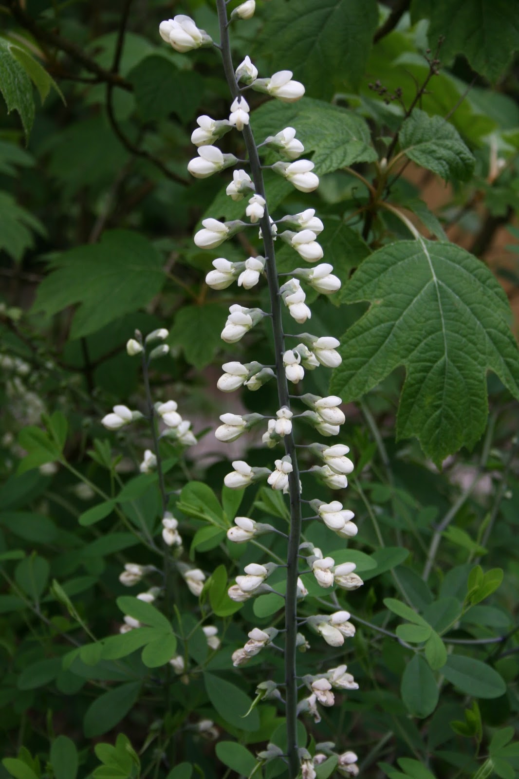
What length does the white flower at (182, 33) have? In inches, please.
1.0 inches
Can you estimate how long the white flower bud at (281, 86) is? In inches, please.
0.9 inches
How wide is the white flower at (182, 33), for grasping purposes? In inches, please.
0.6 inches
